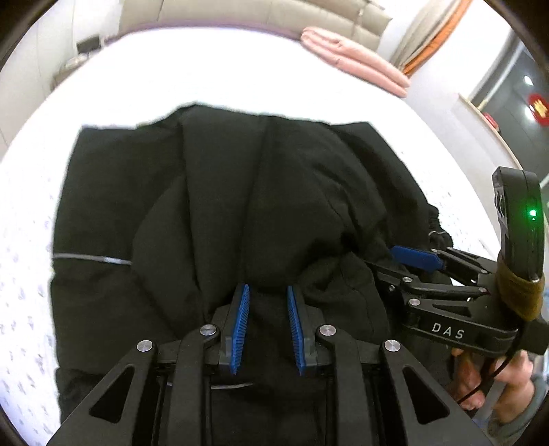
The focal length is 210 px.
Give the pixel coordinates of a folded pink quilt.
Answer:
[357, 58]

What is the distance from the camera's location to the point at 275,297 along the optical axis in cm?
12.4

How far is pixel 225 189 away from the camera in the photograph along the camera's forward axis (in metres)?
0.135

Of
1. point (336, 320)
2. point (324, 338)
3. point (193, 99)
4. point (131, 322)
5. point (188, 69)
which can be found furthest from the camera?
point (188, 69)

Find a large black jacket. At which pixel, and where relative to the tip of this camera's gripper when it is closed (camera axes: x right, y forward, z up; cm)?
(240, 189), offset (-1.9, 0.9, 6.5)

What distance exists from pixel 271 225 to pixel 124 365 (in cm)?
11.0

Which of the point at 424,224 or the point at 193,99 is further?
the point at 193,99

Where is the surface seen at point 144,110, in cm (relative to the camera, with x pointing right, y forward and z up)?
(-21.4, 27.4, 21.3)

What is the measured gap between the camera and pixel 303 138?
0.563 feet

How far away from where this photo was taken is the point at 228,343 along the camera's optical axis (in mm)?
70

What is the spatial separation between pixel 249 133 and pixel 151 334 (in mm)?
161

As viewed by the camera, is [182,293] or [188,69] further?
[188,69]

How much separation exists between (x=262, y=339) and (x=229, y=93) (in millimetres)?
433

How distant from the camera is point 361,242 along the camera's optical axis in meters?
0.148

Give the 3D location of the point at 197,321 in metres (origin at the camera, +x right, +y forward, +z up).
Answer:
(-0.039, 0.105, -0.048)

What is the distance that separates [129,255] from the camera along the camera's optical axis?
119mm

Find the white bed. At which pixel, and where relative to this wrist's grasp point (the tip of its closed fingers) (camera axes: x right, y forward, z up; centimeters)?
[206, 79], offset (-14.2, 24.3, 38.8)

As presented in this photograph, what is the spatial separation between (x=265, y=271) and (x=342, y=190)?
87 millimetres

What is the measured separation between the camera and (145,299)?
10.7 centimetres

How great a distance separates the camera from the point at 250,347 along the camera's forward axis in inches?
4.35
